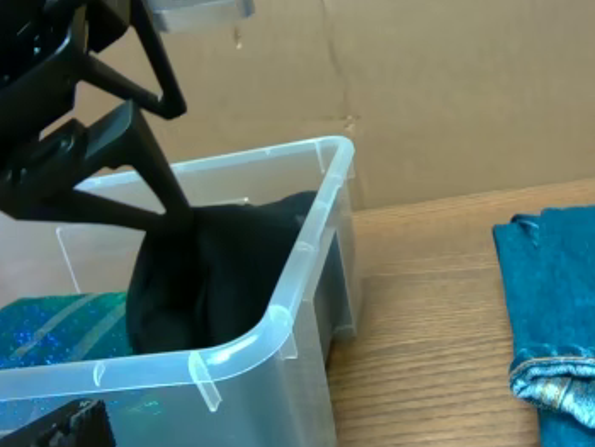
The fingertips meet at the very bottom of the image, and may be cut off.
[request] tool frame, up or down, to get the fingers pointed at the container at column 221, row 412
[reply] down
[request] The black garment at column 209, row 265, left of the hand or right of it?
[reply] left
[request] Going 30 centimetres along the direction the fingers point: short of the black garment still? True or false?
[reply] false
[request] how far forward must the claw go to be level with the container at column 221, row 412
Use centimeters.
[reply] approximately 10 centimetres
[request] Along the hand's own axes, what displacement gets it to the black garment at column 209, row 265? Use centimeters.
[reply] 9 centimetres left; 7 centimetres down; 19 centimetres forward
